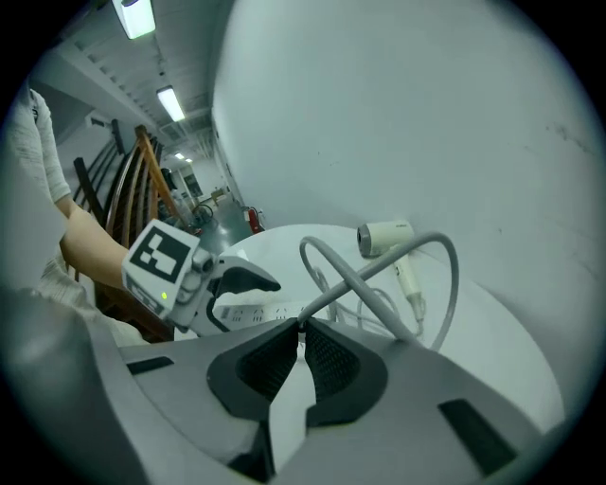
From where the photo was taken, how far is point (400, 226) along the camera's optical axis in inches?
10.73

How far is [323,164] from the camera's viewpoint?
439 millimetres

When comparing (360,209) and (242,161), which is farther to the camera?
(242,161)

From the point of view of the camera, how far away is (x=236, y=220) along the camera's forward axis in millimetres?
2617

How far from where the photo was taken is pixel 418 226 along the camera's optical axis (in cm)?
26.9

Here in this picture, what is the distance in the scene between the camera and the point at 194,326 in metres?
0.125

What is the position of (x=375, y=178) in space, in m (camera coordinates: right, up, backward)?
(0.178, 0.156, -0.310)

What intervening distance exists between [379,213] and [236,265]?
0.356 metres

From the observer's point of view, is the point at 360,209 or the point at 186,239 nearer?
the point at 186,239

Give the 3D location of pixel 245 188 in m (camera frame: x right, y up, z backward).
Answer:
(-0.780, 0.735, -1.819)

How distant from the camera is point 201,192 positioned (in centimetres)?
350.6

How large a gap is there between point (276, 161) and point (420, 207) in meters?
0.729

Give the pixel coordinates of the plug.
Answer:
[301, 350]

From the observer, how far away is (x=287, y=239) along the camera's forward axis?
1.446ft

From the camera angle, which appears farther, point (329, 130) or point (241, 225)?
point (241, 225)

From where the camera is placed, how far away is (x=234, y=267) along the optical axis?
206 millimetres

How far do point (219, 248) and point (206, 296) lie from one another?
2129mm

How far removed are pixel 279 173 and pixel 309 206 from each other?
0.954ft
